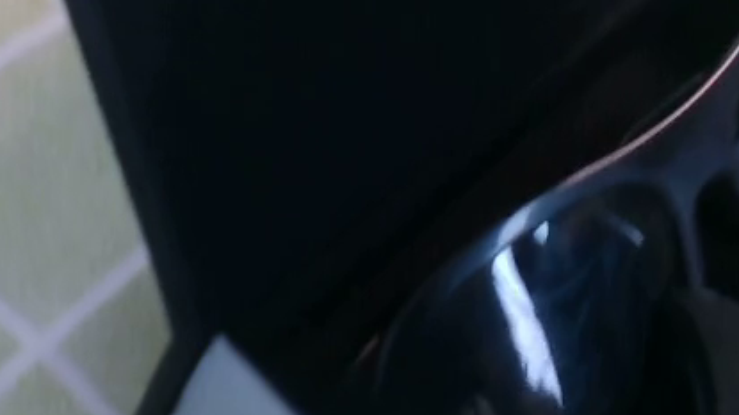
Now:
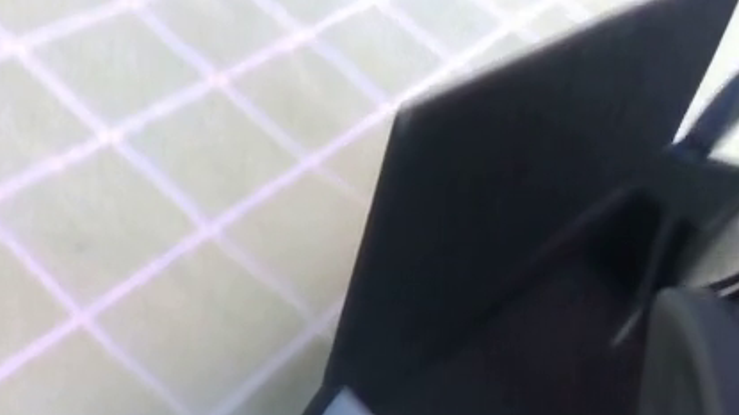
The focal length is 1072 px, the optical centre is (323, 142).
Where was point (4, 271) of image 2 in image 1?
out of view
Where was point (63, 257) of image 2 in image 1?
out of view
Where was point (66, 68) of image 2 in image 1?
out of view
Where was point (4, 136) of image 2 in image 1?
out of view
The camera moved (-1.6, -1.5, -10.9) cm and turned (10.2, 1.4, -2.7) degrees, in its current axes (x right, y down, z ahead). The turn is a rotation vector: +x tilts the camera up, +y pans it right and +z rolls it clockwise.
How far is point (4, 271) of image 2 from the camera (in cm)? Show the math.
In image 1: out of view, so can't triangulate
Estimated depth ~ 25.7 cm
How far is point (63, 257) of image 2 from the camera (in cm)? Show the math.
In image 1: out of view, so can't triangulate
Estimated depth ~ 26.7 cm
